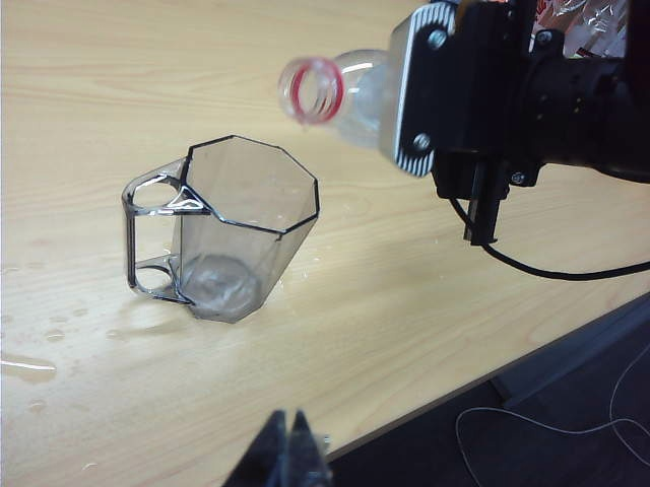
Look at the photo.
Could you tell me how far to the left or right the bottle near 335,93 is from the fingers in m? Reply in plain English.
About 0.008 metres to the right.
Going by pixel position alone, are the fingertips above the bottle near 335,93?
No.
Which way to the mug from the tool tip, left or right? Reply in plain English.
Left.
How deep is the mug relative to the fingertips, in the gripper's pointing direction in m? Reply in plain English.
0.223 metres in the pointing direction.
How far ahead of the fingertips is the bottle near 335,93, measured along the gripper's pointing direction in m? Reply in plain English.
Looks like 0.197 metres.
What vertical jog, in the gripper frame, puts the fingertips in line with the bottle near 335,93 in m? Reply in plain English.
Target offset 0.029 metres up.
